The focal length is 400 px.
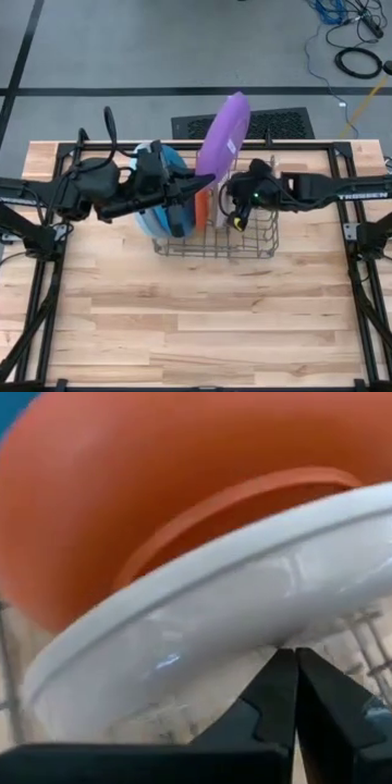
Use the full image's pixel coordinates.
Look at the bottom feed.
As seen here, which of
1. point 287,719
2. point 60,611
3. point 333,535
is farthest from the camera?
point 60,611

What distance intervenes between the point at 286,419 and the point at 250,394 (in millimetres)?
12

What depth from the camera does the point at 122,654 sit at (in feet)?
0.309

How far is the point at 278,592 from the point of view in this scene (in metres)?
0.087

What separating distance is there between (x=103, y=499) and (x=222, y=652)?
0.053 meters

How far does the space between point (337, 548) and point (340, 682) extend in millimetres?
30

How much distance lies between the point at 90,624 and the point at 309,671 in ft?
0.164

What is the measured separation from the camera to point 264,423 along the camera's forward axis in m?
0.109

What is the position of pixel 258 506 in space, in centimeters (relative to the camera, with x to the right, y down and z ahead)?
(1.8, -2.3, 11.1)

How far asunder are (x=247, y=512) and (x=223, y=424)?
0.078 ft

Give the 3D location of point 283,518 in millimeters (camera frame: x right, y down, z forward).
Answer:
(19, -15, 86)

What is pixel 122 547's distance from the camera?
11.9cm

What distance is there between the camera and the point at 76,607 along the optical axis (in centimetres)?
13.2

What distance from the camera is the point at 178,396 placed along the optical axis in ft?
0.343

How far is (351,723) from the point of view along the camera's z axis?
61 mm

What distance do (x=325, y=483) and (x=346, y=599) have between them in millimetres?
42

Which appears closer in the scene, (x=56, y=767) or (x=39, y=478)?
(x=56, y=767)

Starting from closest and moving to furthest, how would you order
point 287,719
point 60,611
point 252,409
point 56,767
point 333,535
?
point 56,767 < point 287,719 < point 333,535 < point 252,409 < point 60,611

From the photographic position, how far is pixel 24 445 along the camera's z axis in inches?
4.35

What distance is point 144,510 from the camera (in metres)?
0.114

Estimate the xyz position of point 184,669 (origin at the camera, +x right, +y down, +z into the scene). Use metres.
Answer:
(-0.002, 0.019, 0.094)

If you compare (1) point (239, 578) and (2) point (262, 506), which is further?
(2) point (262, 506)
